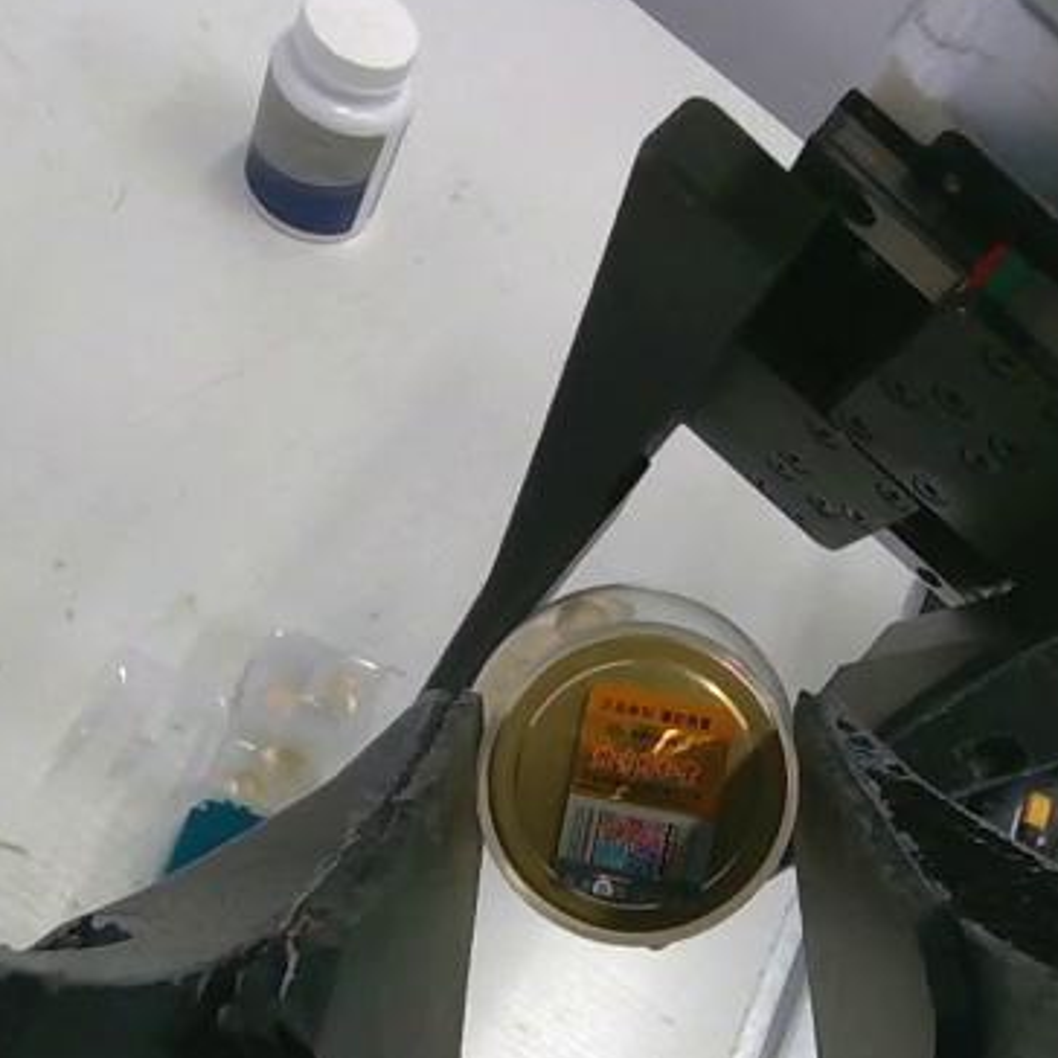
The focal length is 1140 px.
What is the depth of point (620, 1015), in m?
0.376
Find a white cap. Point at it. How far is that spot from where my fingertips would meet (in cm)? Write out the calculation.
Where the fingertips would meet: at (641, 716), depth ≈ 14.9 cm
White cap: at (353, 36), depth ≈ 37.0 cm
Ahead = object depth − fingertip depth = 37.0 − 14.9 = 22.1 cm
Right of the fingertips ≈ -9.4 cm
Down from the fingertips ≈ -19.5 cm
Total distance = √(ahead² + right² + down²) = √(22.1² + (-9.4)² + (-19.5)²) = 30.9 cm
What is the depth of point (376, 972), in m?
0.088
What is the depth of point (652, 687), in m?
0.139
